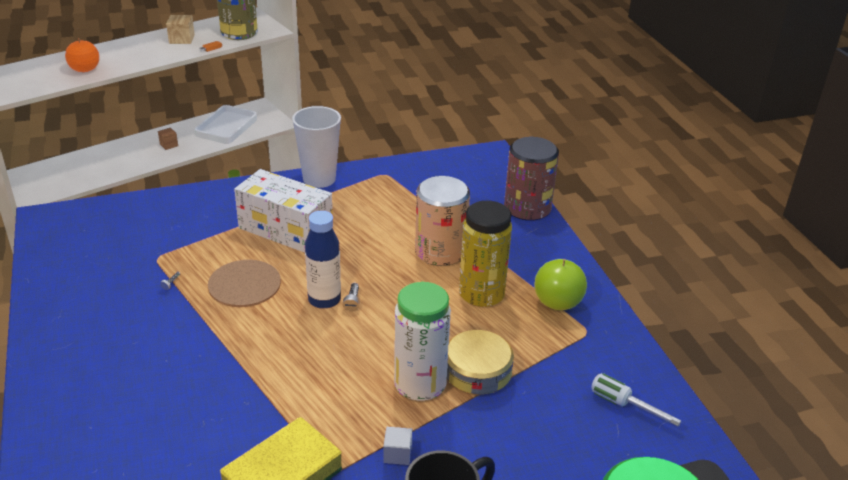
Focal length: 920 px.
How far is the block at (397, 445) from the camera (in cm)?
102.5
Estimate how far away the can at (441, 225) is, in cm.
130.2
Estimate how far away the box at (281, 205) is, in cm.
136.5
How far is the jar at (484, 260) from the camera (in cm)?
126.7
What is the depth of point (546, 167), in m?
1.354
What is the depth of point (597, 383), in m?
1.104
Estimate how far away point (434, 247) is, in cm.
128.6
